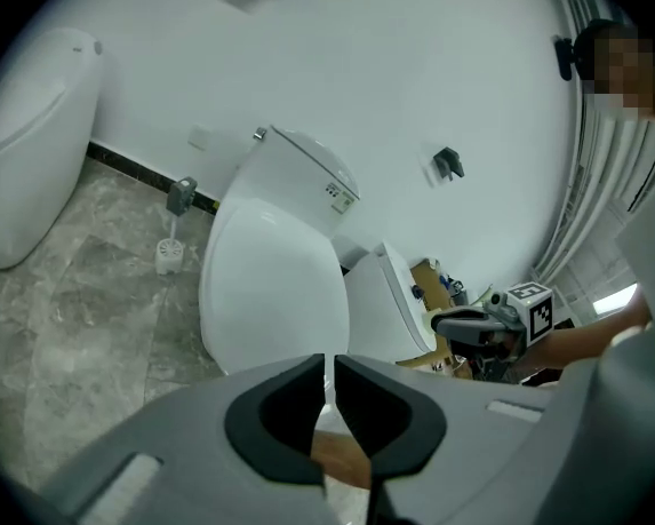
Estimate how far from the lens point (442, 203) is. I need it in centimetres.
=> I'd say 104.0 centimetres.
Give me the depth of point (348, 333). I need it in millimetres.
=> 423 millimetres or so.
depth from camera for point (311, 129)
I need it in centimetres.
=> Somewhere near 64.7 centimetres.
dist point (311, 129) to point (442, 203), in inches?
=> About 38.1 inches.
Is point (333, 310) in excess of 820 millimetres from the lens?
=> Nope
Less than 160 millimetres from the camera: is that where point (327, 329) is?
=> Nope
